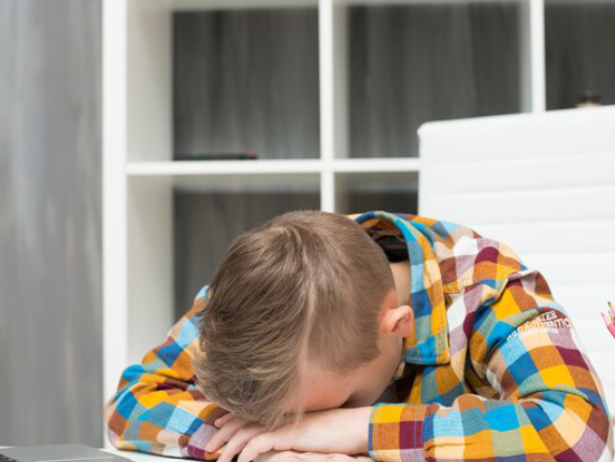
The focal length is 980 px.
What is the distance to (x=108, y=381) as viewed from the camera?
6.29 ft

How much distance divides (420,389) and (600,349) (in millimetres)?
492

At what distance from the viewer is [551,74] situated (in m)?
2.25

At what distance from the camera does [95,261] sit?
2.36 meters

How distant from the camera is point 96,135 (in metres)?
2.36

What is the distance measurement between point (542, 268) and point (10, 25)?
1.51 m

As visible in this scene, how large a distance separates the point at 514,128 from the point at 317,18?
905 mm

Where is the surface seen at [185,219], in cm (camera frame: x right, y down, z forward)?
(-29, -3, 235)

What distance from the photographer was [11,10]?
2407 mm

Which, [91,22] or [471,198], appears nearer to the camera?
[471,198]

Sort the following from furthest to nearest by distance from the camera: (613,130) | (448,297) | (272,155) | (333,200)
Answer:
(272,155) > (333,200) > (613,130) > (448,297)

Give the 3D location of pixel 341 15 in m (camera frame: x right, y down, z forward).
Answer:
(0.07, -0.46, 2.12)

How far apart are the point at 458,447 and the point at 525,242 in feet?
2.43

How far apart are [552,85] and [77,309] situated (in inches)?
48.9

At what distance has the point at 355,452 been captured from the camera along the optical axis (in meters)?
0.90

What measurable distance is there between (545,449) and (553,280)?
0.70 metres

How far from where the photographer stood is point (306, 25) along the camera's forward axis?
2332mm

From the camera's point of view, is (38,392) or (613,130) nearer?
(613,130)

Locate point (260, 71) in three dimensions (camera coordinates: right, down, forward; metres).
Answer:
(-0.11, -0.38, 2.35)

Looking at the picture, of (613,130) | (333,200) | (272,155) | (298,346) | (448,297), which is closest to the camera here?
(298,346)

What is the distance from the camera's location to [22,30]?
2.40 meters

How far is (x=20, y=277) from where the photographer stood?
7.86 ft

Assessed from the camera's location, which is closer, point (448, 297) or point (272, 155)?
point (448, 297)
